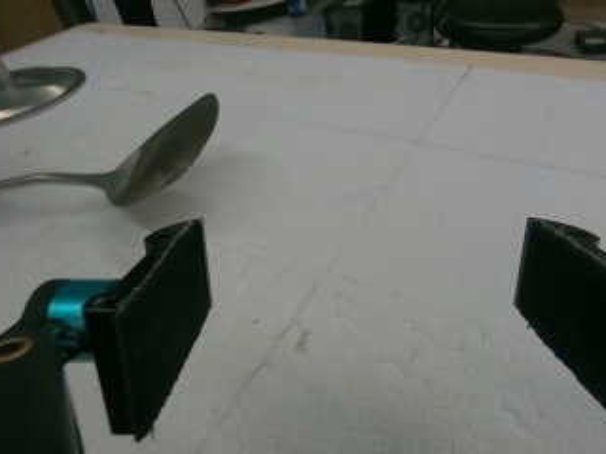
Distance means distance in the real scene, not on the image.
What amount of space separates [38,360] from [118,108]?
381 millimetres

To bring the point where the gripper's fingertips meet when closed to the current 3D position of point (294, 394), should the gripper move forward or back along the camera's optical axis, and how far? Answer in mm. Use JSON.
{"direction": "forward", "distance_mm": 47}

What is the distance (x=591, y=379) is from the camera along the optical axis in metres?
0.07

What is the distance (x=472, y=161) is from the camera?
0.821 ft

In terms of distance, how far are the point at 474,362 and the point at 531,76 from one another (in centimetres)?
26.6

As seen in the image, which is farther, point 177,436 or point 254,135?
point 254,135

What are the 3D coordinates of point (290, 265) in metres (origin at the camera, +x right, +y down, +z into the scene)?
(-0.006, 0.020, 0.209)

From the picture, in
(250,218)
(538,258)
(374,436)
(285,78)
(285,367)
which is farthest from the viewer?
(285,78)

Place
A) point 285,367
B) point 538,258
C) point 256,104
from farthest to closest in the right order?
point 256,104, point 285,367, point 538,258

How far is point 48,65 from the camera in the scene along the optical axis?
518mm

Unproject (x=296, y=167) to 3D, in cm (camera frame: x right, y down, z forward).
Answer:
(-0.4, -3.9, 27.3)

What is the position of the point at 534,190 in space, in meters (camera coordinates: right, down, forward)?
(0.130, -0.021, 0.224)

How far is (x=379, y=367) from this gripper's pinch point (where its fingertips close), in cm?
7.2

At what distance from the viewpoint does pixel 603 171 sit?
227mm

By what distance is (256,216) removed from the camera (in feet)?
0.79

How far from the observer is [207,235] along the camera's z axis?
9.29 inches

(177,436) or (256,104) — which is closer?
(177,436)

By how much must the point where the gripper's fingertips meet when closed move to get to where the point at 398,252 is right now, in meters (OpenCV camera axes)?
(0.035, 0.006, 0.093)

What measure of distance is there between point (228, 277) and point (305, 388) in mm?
73

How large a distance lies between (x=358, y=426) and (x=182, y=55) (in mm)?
454

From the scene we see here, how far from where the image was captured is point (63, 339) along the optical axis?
6.8 cm

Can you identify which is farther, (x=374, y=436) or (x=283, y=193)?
(x=283, y=193)

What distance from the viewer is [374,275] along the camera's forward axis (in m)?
0.20

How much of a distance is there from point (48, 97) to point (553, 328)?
1.594 ft

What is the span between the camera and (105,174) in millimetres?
265

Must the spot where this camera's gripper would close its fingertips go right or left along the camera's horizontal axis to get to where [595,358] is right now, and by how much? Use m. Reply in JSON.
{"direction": "right", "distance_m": 0.040}

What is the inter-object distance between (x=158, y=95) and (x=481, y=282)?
1.122 feet
